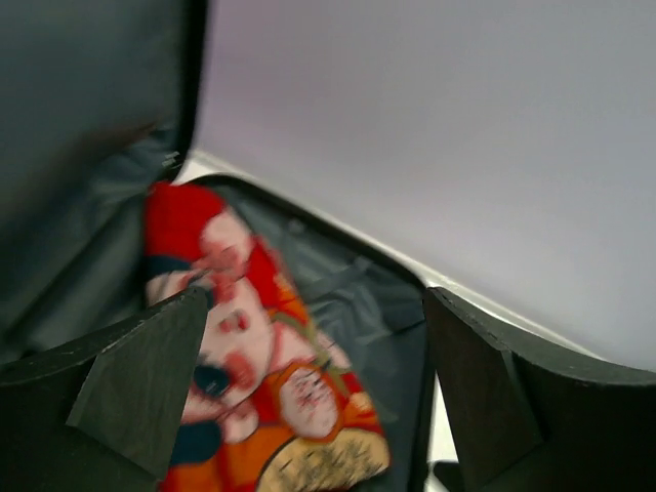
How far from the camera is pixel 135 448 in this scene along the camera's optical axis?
3.86 inches

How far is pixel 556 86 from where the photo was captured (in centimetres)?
52.4

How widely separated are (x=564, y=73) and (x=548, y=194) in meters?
0.199

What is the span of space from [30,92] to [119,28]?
0.111 m

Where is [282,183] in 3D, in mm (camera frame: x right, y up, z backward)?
(-93, 130, -769)

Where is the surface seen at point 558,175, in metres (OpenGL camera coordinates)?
(0.352, 0.118, -0.617)

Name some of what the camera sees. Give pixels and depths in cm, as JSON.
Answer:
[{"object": "cloth", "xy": [240, 359], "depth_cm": 44.6}]

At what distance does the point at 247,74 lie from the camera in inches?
24.33

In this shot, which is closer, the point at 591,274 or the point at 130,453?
the point at 130,453

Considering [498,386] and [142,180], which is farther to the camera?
[142,180]

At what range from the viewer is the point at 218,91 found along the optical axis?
0.653 meters

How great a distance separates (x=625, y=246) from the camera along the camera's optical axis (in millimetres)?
681

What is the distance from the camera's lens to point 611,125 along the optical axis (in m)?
0.543

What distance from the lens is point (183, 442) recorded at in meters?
0.409

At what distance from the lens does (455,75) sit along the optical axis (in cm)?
54.6

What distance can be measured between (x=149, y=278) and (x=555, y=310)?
0.787 meters

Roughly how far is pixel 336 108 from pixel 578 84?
13.05 inches
